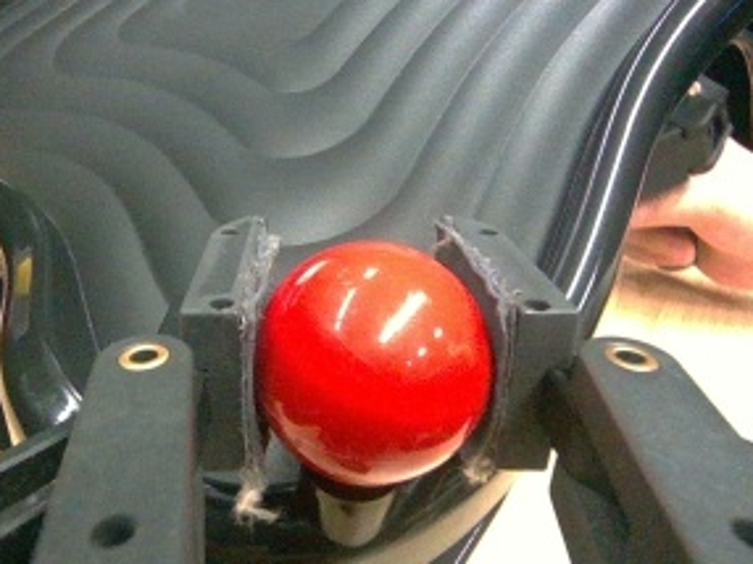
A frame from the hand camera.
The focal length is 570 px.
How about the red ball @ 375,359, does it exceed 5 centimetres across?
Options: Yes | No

No

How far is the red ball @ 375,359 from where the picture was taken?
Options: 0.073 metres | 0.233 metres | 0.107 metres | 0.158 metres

0.073 metres

